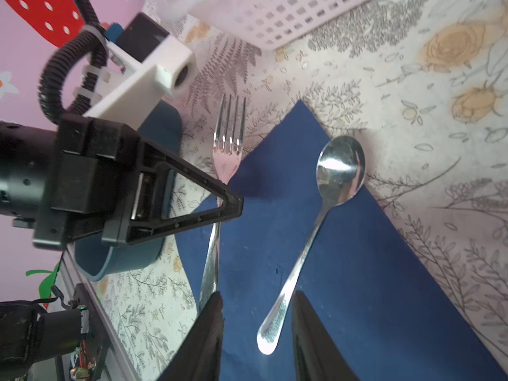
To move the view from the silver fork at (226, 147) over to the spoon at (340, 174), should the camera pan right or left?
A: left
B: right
B
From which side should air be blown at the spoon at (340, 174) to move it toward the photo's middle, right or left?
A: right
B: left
A
